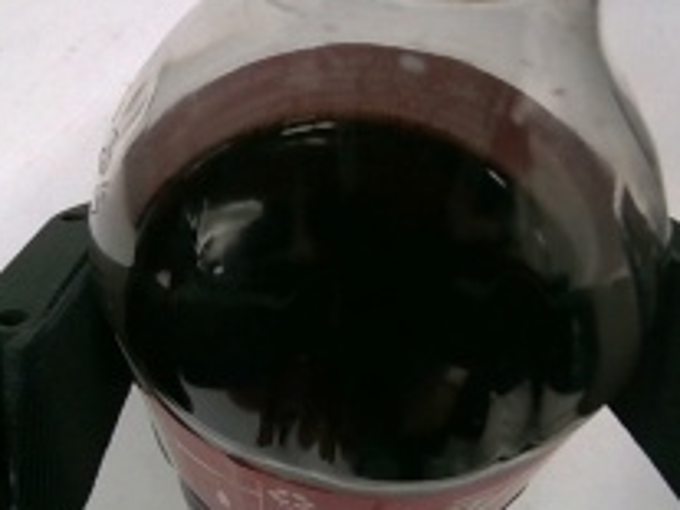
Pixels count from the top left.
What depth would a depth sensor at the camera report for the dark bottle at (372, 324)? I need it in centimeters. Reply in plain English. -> 7.2 centimetres, roughly.
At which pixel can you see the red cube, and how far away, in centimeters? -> I'd need a view that shows the red cube, and this one doesn't.
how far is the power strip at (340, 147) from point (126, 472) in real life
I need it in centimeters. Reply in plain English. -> The camera can't see the power strip from here.
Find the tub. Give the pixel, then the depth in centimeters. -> I don't see any tub in this image.
